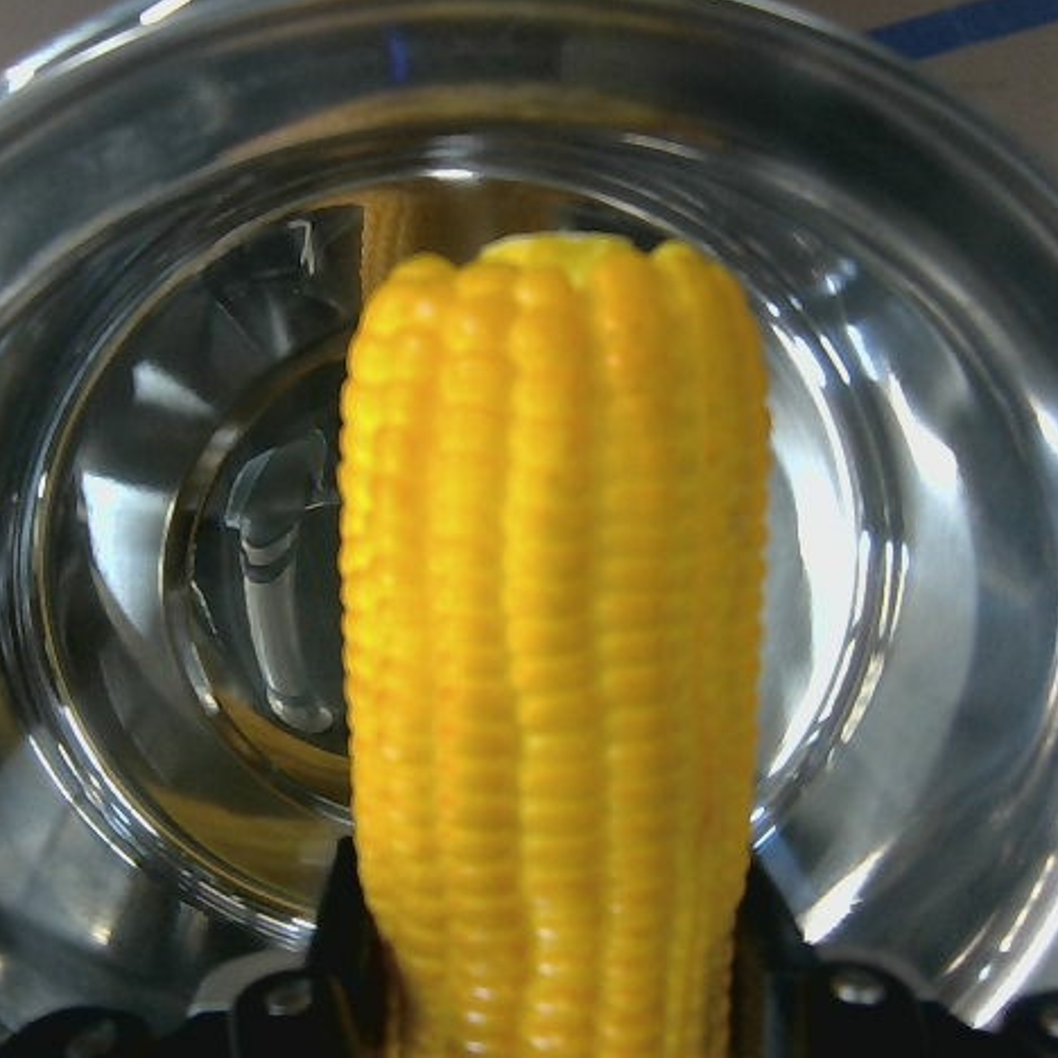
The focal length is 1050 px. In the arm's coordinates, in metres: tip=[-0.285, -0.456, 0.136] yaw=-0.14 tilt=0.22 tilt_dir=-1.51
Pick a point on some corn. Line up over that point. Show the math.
Corn: at (557, 448)
Going straight down, the gripper lands at: (527, 843)
Offset right in the picture: about -0.003 m
Offset up in the picture: about 0.078 m
Picture right, in the arm's axes = (cos(yaw), sin(yaw)) = (cos(-0.14), sin(-0.14)) = (0.990, -0.140)
Picture up, in the arm's axes = (-sin(yaw), cos(yaw)) = (0.140, 0.990)
Move = offset right * picture right + offset up * picture up = -0.003 * (0.990, -0.140) + 0.078 * (0.140, 0.990) = (0.008, 0.078) m
Target = tip + move = (-0.285, -0.456) + (0.008, 0.078) = (-0.277, -0.378) m
Distance to move = sqrt(0.008^2 + 0.078^2) = 0.078 m
Lined up before the move (within 0.02 m)? 0.078 >= 0.02, so no
